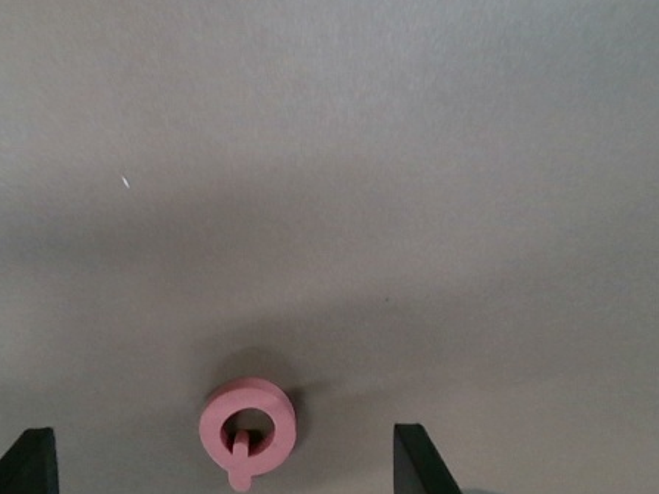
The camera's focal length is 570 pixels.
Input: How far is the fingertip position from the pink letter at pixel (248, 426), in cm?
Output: 4 cm
